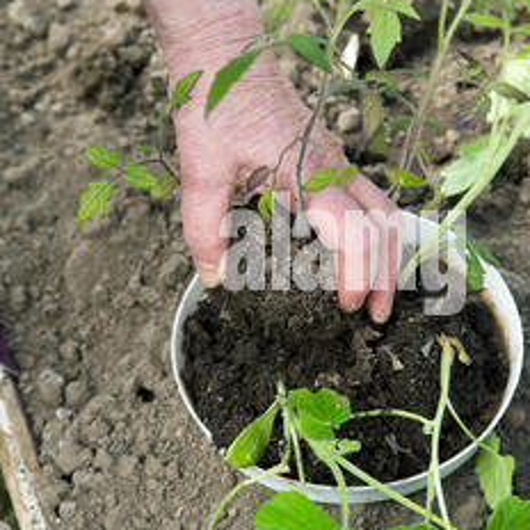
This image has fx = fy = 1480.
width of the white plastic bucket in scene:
8.2 inches.
